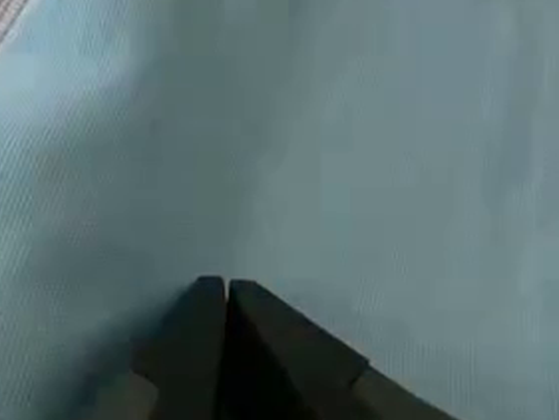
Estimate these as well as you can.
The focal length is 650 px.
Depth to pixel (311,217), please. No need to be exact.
0.12 m.

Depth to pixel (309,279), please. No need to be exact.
0.12 m.

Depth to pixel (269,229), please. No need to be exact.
0.12 m.

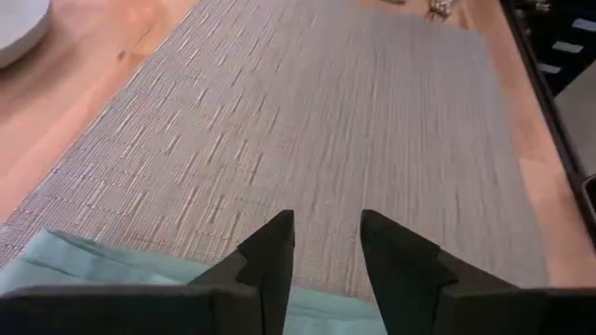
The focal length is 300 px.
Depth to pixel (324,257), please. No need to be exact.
0.20 m.

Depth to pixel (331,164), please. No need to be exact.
0.24 m.

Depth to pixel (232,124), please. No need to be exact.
0.25 m.

